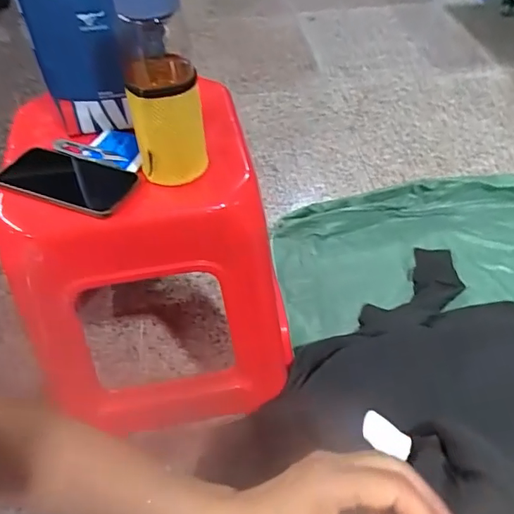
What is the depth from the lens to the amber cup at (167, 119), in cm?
55.8
